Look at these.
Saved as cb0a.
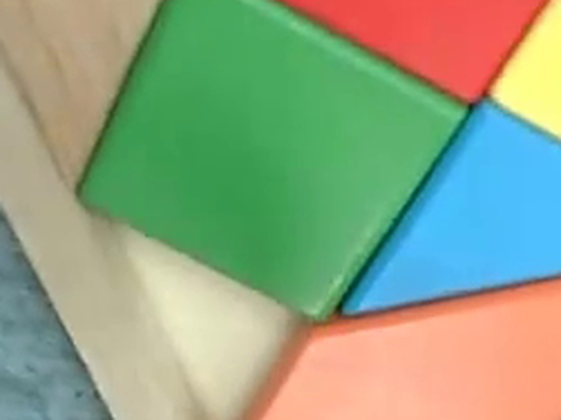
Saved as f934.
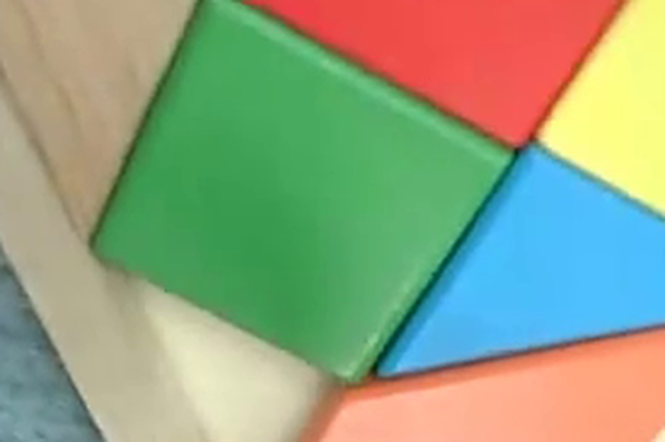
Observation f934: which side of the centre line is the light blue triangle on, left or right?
right
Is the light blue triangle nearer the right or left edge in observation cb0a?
right
